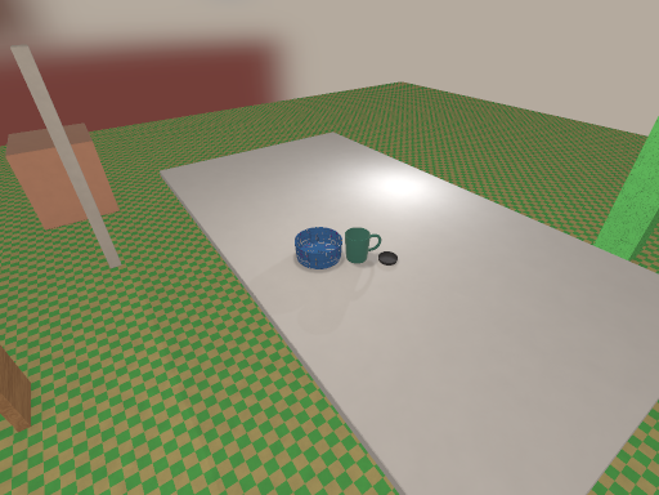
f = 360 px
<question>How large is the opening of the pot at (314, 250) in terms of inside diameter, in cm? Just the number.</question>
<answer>14.4</answer>
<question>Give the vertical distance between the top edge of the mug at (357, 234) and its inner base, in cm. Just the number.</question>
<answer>8.5</answer>
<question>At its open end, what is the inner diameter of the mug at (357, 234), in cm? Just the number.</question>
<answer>7.6</answer>
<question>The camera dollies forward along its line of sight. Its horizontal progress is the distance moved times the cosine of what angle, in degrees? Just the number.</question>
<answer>35</answer>
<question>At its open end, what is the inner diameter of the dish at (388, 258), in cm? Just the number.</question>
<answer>6.0</answer>
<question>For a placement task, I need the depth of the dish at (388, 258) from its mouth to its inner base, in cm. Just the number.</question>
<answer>0.9</answer>
